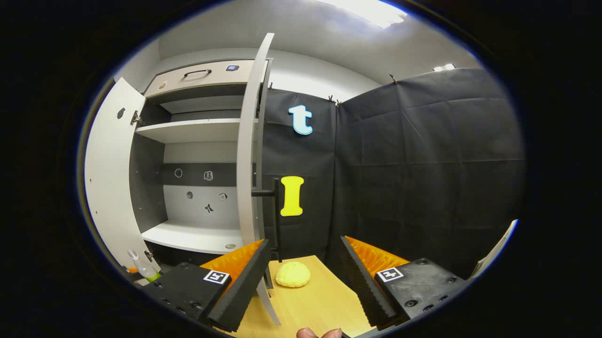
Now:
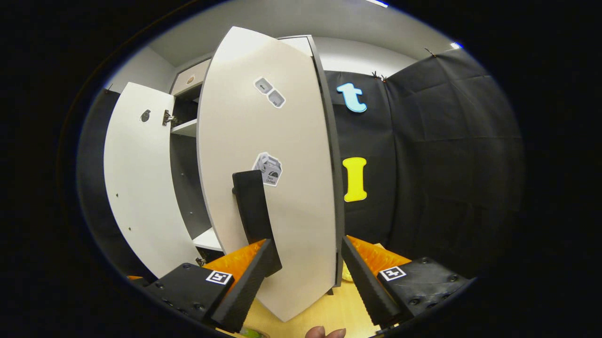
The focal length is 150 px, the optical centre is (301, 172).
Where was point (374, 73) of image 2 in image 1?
[330, 97]
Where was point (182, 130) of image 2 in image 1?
[145, 132]
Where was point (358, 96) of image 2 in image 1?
[307, 118]
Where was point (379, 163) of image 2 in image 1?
[316, 183]
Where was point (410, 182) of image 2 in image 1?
[345, 202]
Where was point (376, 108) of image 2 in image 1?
[322, 132]
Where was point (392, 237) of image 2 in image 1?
[329, 251]
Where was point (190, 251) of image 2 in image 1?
[140, 243]
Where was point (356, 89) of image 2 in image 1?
[307, 112]
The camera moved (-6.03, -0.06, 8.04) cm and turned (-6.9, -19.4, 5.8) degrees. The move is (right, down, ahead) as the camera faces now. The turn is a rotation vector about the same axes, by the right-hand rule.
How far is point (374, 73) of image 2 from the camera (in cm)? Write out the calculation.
Same point in image 1: (330, 97)
Lens distortion: too large to triangulate
Depth by eye ≈ 93.2 cm
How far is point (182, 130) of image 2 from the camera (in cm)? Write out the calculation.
Same point in image 1: (145, 132)
Lens distortion: too large to triangulate
Depth by eye ≈ 35.9 cm
